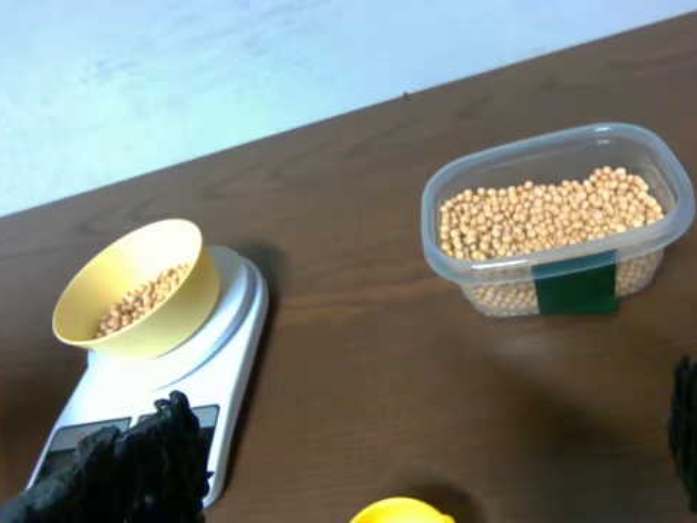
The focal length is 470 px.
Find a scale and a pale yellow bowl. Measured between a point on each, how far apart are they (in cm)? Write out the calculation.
Scale: pixel (202, 369), depth: about 34.4 cm
Pale yellow bowl: pixel (164, 244), depth: about 39.1 cm
Offset across the image: about 10.7 cm
Depth offset = 39.1 - 34.4 = 4.7 cm
Straight-line distance = sqrt(offset across the image^2 + depth offset^2) = sqrt(10.7^2 + 4.7^2) = 11.7 cm
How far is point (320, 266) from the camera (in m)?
0.42
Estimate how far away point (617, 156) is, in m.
0.32
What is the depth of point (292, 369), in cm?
35.1
